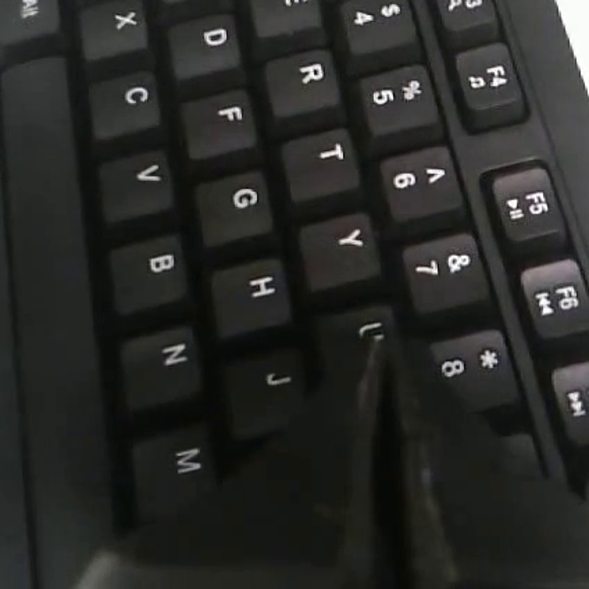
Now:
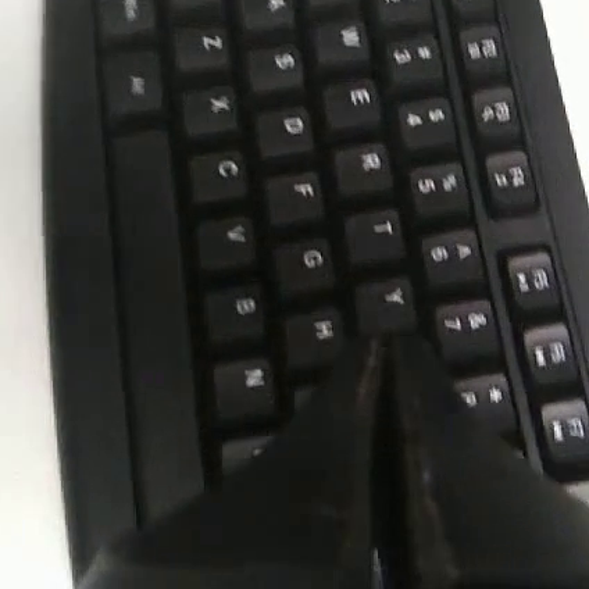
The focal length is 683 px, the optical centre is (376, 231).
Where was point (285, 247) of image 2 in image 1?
[209, 186]
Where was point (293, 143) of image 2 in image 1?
[215, 59]
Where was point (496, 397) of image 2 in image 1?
[490, 362]
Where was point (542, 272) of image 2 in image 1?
[539, 195]
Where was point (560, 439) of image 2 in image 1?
[580, 414]
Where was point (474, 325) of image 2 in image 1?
[454, 268]
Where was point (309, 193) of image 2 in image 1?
[236, 118]
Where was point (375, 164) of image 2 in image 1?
[317, 75]
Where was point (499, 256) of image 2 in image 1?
[482, 179]
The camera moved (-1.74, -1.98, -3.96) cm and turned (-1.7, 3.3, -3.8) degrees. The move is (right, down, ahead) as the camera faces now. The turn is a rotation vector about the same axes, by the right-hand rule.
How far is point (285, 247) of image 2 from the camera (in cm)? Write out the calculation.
In image 1: (209, 186)
Lens distortion: small
Without the rotation = (209, 186) rotated by (1.7, -3.3, 3.8) degrees = (170, 152)
Parallax in x = 170 - 285 = -115 px
Pixels from centre = 170 - 376 = -206 px
Depth = (focal length * move right - pixels from centre * move ahead) / parallax = (683 * (-1.74) - (-206) * (-3.96)) / (-115) = (-1188.42 - 815.76) / (-115) = -2004.18 / (-115) = 17.4 cm
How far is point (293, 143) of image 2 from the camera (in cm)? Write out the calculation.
In image 1: (215, 59)
Lens distortion: small
Without the rotation = (215, 59) rotated by (1.7, -3.3, 3.8) degrees = (184, 23)
Parallax in y = 23 - 143 = -120 px
Pixels from centre = 23 - 231 = -208 px
Depth = (focal length * move down - pixels from centre * move ahead) / parallax = (683 * (-1.98) - (-208) * (-3.96)) / (-120) = (-1352.34 - 823.68) / (-120) = -2176.02 / (-120) = 18.1 cm
